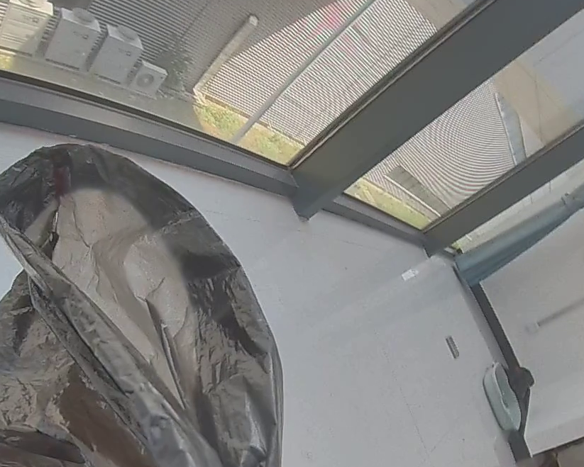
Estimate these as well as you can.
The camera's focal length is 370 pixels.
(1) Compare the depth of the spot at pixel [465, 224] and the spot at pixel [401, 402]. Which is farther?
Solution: The spot at pixel [465, 224]
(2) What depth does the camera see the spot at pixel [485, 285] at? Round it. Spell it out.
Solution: Three hundred ten centimetres
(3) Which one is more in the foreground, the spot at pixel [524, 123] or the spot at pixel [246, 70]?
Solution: The spot at pixel [246, 70]
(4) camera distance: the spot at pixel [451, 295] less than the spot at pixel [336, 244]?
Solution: No
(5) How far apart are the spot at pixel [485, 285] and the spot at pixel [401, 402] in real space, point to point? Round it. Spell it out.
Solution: Two hundred forty-six centimetres
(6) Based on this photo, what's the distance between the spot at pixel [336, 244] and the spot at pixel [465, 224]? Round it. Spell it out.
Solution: One hundred thirty-seven centimetres
